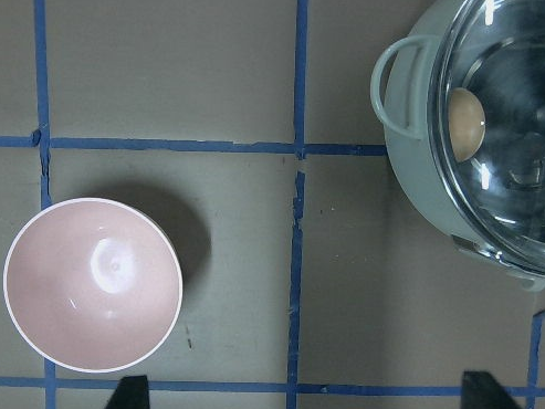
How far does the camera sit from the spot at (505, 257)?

That's 37.6 cm.

